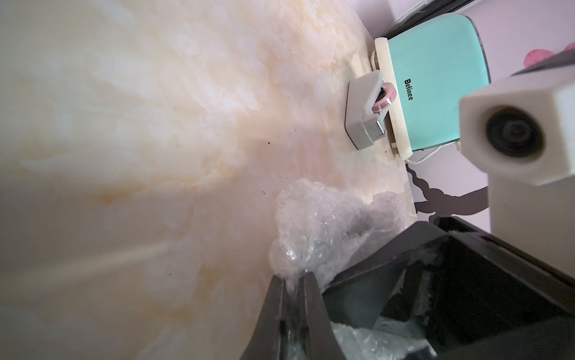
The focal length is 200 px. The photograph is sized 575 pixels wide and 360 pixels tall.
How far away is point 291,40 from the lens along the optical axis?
0.712 feet

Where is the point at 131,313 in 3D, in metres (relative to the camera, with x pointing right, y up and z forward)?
(-0.064, -0.052, 0.081)

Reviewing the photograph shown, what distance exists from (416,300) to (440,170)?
607 mm

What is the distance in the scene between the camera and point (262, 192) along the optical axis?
0.145 metres

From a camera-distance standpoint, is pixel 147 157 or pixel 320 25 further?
pixel 320 25

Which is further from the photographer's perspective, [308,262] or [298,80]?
[298,80]

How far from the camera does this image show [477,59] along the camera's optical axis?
1.247ft

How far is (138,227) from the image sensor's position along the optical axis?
0.286 ft

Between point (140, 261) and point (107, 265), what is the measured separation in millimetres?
10

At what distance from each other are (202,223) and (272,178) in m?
0.062

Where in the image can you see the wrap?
(320, 224)

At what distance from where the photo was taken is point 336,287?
0.103m

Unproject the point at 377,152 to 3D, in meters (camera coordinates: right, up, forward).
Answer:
(0.176, 0.041, 0.405)

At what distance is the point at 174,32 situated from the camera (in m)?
0.114

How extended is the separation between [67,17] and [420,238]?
0.620 feet

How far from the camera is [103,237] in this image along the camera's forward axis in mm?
78

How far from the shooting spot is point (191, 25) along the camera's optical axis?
12.4 centimetres

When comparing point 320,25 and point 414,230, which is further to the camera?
point 320,25
